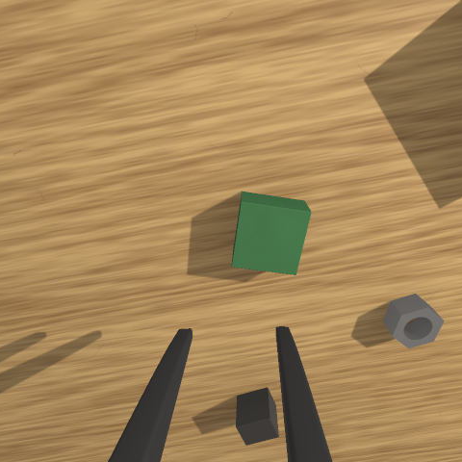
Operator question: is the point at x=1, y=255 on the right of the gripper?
nope
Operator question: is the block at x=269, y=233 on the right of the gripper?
yep
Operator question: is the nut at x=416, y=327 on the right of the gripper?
yep
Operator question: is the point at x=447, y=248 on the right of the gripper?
yep
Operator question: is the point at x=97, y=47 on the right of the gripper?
nope
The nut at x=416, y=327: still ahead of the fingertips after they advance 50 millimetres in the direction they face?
yep
